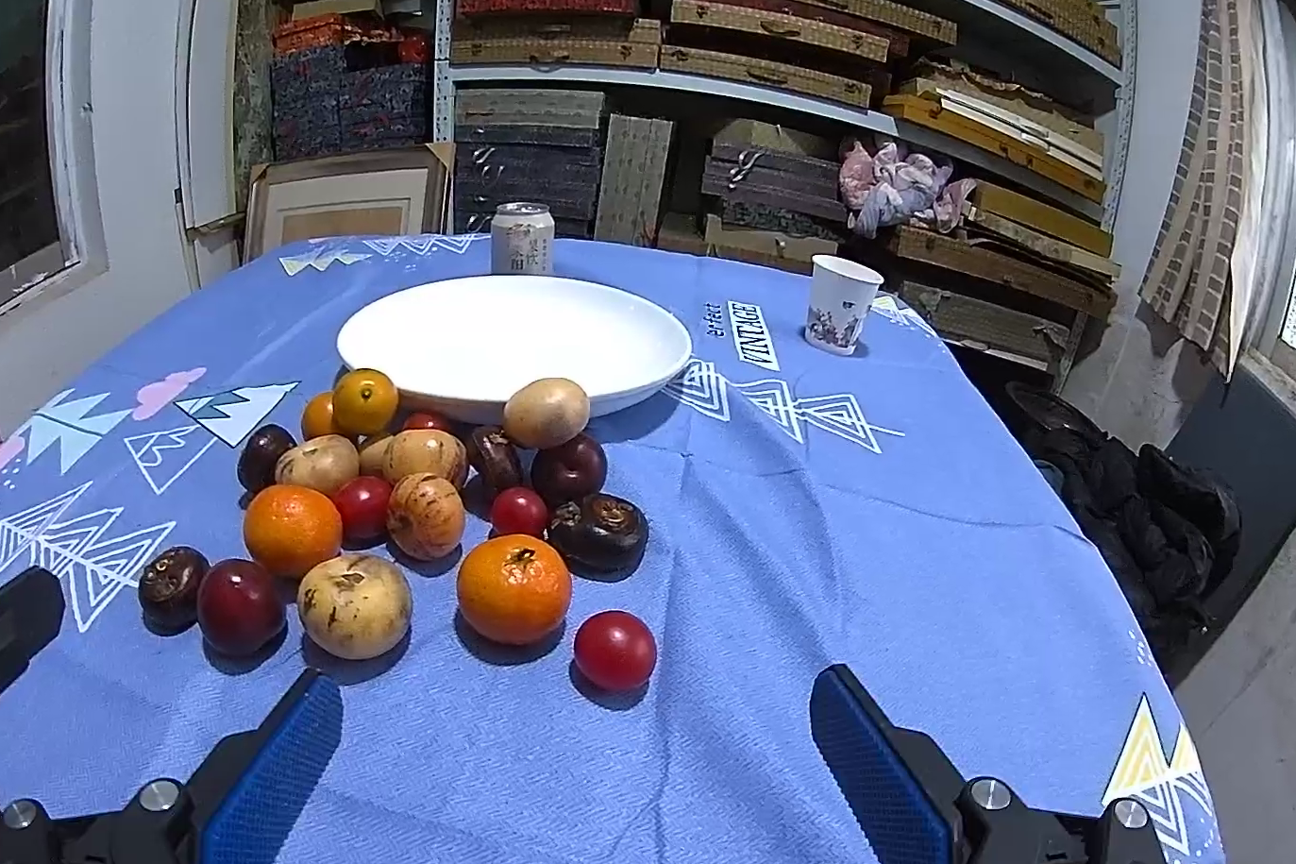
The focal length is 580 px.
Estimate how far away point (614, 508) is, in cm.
27.9
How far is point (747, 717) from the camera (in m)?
0.211
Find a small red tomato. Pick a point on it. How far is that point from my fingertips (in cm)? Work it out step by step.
Where the fingertips would meet: at (583, 669), depth ≈ 12.9 cm
Small red tomato: at (615, 651), depth ≈ 21.0 cm
Ahead = object depth − fingertip depth = 21.0 − 12.9 = 8.1 cm
Right of the fingertips ≈ 1.3 cm
Down from the fingertips ≈ 1.6 cm
Total distance = √(ahead² + right² + down²) = √(8.1² + 1.3² + 1.6²) = 8.4 cm
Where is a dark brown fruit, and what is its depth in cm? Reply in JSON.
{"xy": [172, 587], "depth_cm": 21.4}
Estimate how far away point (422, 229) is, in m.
1.379
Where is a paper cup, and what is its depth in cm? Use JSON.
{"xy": [842, 304], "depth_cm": 48.2}
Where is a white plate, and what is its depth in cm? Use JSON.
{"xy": [481, 337], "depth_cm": 46.1}
